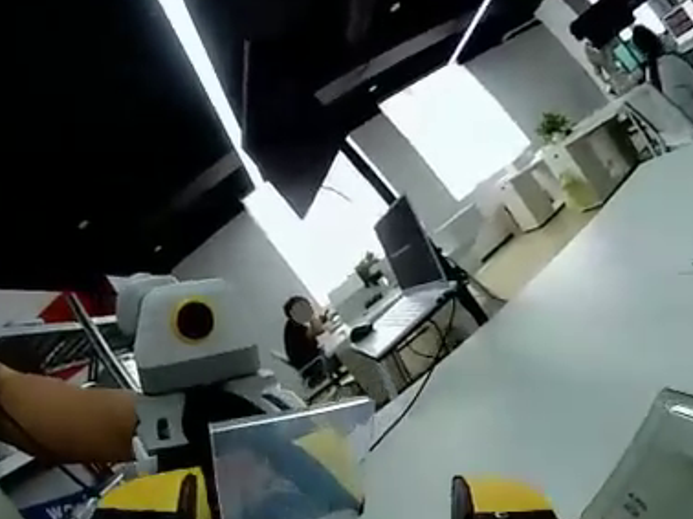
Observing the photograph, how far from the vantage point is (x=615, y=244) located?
670mm

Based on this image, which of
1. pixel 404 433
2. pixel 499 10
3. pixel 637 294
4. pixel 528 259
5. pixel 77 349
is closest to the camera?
pixel 637 294

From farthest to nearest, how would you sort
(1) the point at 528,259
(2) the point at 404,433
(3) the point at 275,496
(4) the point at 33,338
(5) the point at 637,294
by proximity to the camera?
(1) the point at 528,259, (4) the point at 33,338, (2) the point at 404,433, (5) the point at 637,294, (3) the point at 275,496

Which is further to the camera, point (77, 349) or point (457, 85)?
point (457, 85)

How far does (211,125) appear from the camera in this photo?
308.7 cm

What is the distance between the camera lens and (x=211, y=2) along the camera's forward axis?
6.261 feet

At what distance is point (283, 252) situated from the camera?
4175 millimetres

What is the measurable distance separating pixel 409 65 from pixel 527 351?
4.51 m

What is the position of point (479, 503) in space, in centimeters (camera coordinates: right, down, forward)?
(3.2, 5.5, 7.2)

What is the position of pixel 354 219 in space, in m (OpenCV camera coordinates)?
(0.091, -0.426, 4.066)

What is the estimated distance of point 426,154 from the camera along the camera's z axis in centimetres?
450.8

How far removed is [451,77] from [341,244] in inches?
104.73

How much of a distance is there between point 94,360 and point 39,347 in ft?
1.75

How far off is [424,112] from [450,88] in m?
0.51

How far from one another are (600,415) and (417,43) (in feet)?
14.50

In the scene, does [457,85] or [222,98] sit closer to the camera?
[222,98]

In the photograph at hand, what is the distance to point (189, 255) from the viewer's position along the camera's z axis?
435.1cm

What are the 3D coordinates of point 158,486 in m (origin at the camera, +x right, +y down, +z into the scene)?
(-0.050, 0.061, 0.082)

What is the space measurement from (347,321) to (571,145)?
2743mm

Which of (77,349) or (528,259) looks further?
(528,259)

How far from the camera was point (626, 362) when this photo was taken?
364mm

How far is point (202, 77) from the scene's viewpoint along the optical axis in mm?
1946

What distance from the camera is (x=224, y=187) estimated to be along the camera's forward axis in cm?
410.7
